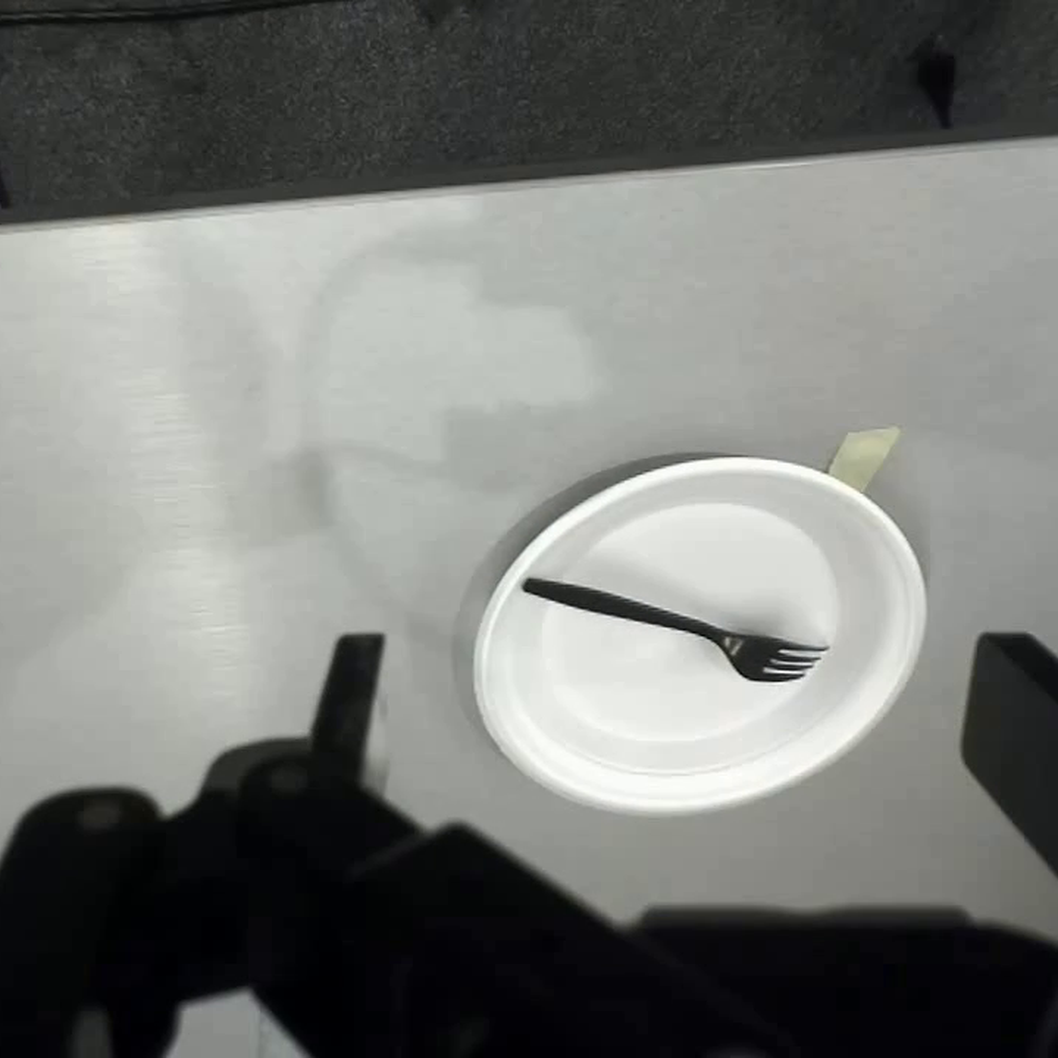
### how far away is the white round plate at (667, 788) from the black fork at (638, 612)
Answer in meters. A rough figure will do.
0.13 meters

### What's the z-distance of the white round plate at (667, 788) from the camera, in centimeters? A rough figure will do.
60 centimeters

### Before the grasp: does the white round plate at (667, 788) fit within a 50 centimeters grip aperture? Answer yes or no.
yes

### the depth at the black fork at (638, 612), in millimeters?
528 millimeters

